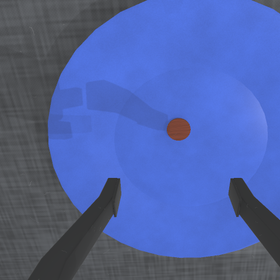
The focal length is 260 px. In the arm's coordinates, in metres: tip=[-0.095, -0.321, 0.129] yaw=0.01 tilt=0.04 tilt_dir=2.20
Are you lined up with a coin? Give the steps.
Coin: at (178, 129)
Spot straight below the gripper: (173, 142)
Gap right in the image ≈ 0.004 m
Gap up in the image ≈ 0.015 m
Image right, in the arm's axes = (cos(yaw), sin(yaw)) = (cos(0.01), sin(0.01)) = (1.000, 0.010)
Image up, in the arm's axes = (-sin(yaw), cos(yaw)) = (-0.010, 1.000)
Move = gap right * image right + gap up * image up = 0.004 * (1.000, 0.010) + 0.015 * (-0.010, 1.000) = (0.004, 0.015) m
Goal = tip + move = (-0.095, -0.321) + (0.004, 0.015) = (-0.091, -0.306) m
Distance to move = sqrt(0.004^2 + 0.015^2) = 0.016 m
Lined up (within 0.02 m)? 0.016 < 0.02, so yes
